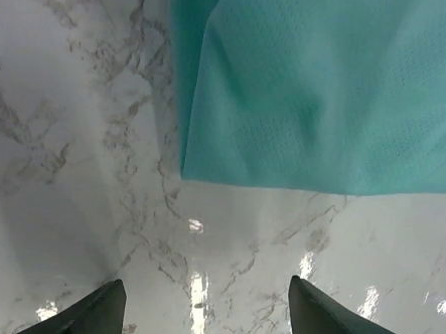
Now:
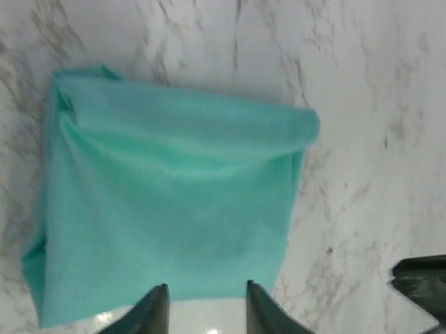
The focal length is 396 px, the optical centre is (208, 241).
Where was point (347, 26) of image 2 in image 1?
out of view
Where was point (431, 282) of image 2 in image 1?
out of view
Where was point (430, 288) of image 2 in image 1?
out of view
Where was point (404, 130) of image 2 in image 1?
out of view
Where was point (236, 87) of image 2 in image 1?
out of view
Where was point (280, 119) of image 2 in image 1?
out of view
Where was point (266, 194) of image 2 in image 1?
out of view
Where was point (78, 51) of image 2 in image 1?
out of view
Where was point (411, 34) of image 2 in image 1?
out of view
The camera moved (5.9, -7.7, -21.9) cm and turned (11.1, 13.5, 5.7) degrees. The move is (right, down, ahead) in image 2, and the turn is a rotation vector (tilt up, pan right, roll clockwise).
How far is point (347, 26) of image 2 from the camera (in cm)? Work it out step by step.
Same point in image 1: out of view, so can't triangulate
Depth ≈ 39.5 cm
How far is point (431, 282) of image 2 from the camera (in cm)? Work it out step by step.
Same point in image 1: out of view, so can't triangulate
Depth ≈ 23.3 cm
